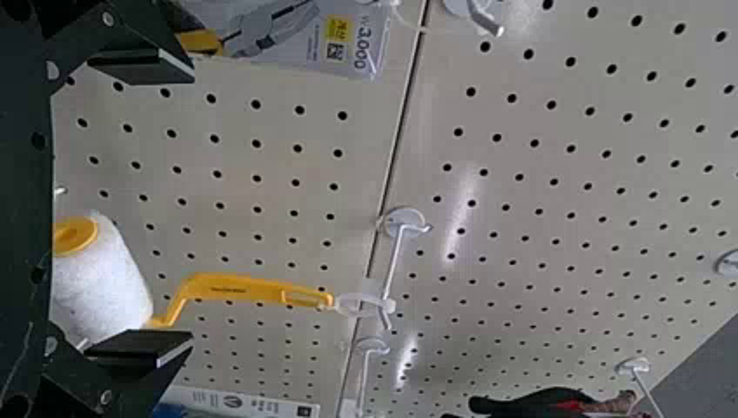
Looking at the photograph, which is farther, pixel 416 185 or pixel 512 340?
pixel 512 340

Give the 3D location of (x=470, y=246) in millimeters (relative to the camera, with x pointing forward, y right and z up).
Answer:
(330, 89, -34)

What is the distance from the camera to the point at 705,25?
0.752 ft

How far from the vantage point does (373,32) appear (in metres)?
0.154

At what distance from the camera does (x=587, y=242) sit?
1.084 ft

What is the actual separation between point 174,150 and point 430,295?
0.255 meters

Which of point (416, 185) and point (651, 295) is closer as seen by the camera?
point (416, 185)

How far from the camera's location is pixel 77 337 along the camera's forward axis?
0.380 meters

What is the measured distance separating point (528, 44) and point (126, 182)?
0.297 metres

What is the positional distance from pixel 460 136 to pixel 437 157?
0.022 metres

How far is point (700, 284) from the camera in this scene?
368 mm

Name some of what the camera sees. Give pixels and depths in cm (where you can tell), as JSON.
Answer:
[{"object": "sleeve", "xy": [96, 279], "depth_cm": 19.3}, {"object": "white hook", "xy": [397, 256]}, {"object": "handle", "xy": [248, 289], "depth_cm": 23.3}]

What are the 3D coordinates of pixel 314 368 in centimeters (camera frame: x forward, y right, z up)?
(43.5, -6.4, -18.6)

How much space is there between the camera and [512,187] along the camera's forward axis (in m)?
0.294

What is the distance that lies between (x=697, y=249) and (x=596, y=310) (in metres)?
0.105

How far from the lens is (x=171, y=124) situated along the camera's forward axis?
0.255 metres

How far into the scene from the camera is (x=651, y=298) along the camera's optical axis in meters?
0.378

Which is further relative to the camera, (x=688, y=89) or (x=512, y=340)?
(x=512, y=340)
